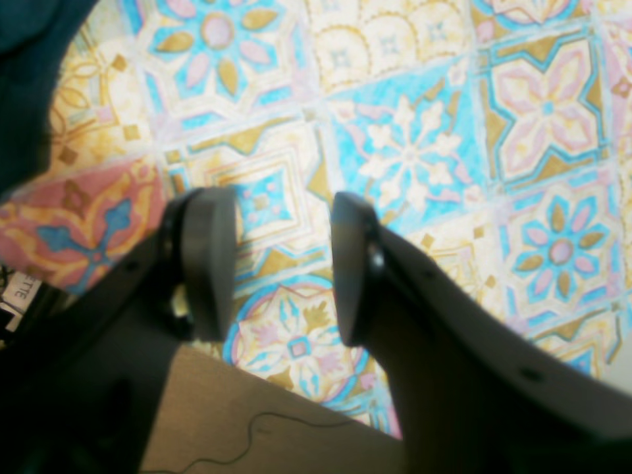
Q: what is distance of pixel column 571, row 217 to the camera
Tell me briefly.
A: That's 9.8 in.
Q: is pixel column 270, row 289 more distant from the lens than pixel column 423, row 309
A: yes
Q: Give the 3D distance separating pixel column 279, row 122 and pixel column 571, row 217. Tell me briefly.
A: Close to 7.8 in.
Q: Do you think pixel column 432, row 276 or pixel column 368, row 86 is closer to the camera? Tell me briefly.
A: That's pixel column 432, row 276.
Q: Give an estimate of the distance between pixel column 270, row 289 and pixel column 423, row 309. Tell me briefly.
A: About 5.6 in apart.
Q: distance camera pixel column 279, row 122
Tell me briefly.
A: Pixel column 279, row 122 sits about 7.6 in away.
